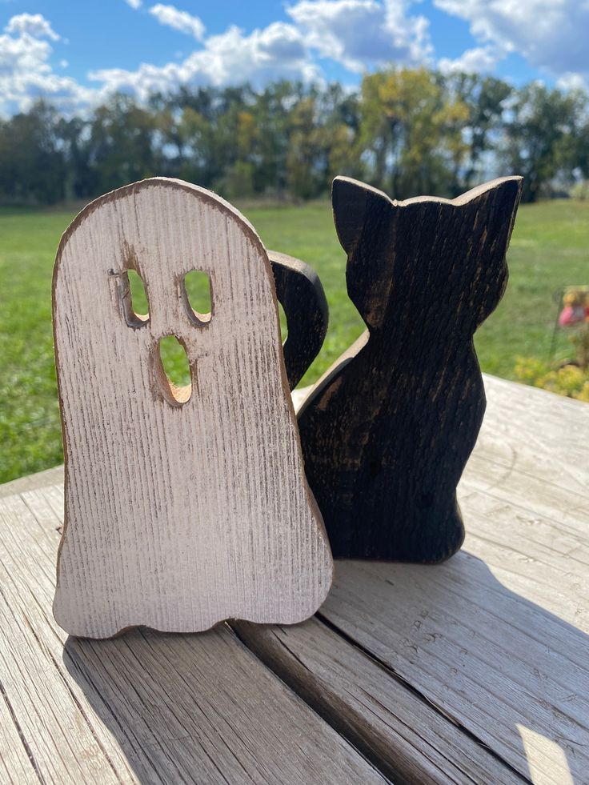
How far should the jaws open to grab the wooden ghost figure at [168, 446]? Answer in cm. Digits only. 9.1
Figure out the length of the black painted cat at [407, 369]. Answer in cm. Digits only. 16.1
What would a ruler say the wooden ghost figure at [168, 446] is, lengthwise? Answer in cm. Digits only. 18.0
